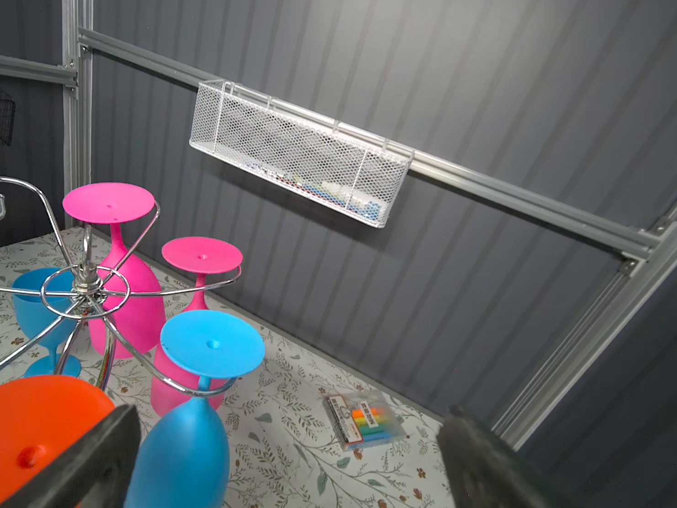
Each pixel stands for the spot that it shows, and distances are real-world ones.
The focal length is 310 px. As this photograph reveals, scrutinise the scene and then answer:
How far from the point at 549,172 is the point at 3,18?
1054 millimetres

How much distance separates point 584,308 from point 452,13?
0.514m

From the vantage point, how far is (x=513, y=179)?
569 mm

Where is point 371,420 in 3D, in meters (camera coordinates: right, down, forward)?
(0.057, 0.299, 0.617)

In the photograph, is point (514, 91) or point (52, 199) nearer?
point (514, 91)

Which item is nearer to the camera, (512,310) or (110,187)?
(110,187)

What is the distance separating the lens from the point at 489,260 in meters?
0.619

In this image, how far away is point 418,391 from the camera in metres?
0.747

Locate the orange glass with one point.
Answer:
(6, 449)

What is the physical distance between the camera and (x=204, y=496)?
22.0 cm

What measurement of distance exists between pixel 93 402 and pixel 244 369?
0.283 ft

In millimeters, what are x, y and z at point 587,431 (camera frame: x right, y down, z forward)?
(378, 257, 552)

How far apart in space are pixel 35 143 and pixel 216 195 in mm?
466

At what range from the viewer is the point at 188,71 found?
0.612 meters

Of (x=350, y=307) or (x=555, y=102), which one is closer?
(x=555, y=102)

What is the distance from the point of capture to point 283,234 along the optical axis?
69.8cm

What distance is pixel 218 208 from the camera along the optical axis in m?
0.718

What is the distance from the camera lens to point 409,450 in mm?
613
